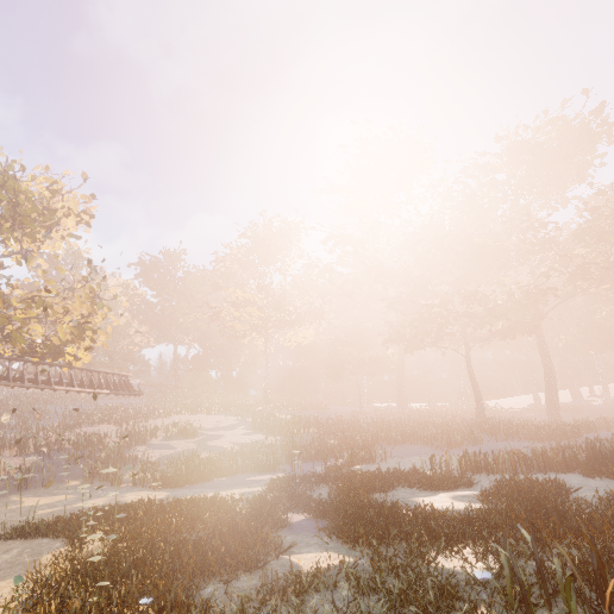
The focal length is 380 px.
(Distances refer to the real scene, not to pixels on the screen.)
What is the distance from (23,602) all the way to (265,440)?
85.9 ft

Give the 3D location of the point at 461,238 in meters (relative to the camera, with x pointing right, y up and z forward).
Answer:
(16.62, 7.36, 42.69)

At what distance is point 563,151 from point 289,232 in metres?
33.9

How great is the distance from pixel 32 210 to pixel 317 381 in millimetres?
61620

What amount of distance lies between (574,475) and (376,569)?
14362mm

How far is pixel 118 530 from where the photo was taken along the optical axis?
36.2 ft

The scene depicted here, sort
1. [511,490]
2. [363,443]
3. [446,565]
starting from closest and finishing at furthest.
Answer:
[446,565] → [511,490] → [363,443]

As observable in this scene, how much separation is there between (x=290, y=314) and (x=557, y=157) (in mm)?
36048

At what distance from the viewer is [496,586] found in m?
6.12

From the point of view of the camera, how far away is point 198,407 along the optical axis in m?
50.6

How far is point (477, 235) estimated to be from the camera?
42.7 meters

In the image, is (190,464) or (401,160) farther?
(401,160)

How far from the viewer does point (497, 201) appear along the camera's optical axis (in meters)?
49.7

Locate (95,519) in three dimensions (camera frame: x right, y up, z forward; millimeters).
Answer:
(-7238, -7275, 12410)

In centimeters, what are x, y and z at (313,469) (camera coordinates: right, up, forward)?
(34, -976, 2258)

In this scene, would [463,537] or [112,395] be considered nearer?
[463,537]

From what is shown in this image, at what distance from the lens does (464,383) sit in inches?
3188

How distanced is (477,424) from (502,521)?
100 feet

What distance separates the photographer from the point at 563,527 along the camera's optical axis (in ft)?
27.8

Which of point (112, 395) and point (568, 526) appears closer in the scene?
point (568, 526)

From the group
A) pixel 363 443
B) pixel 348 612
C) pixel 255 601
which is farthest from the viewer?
pixel 363 443

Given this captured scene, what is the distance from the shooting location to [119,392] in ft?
102

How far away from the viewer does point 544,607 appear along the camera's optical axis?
5758 mm
